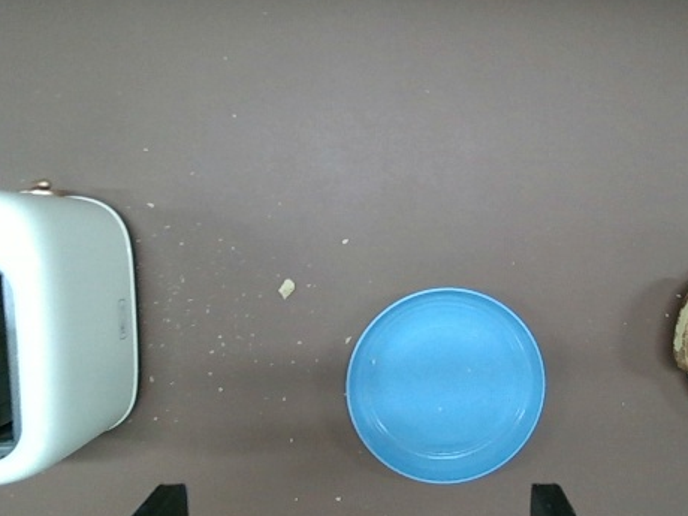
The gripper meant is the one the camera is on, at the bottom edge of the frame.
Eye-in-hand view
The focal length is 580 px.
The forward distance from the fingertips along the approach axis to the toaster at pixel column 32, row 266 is 259 mm.
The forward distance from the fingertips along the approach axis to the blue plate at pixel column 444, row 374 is 425 mm.
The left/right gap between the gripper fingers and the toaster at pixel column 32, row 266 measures 257 mm to the left.
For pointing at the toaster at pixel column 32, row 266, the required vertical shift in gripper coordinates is up.
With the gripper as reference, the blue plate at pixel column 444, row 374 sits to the right.
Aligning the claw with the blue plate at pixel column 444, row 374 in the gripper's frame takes 57 mm to the right and 75 mm down.
